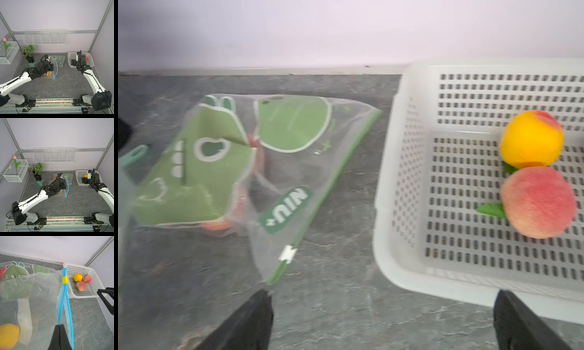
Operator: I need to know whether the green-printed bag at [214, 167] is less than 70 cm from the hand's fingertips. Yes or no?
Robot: yes
